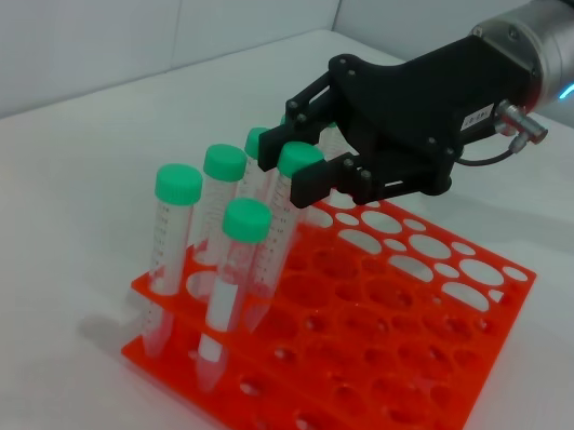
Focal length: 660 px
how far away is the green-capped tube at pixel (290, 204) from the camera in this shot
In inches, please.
11.9in
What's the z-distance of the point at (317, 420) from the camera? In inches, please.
12.5in
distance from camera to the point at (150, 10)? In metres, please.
0.634m
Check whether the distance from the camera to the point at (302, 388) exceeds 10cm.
yes
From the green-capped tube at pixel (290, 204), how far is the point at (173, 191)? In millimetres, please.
63mm
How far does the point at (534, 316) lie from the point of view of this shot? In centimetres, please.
46.6cm
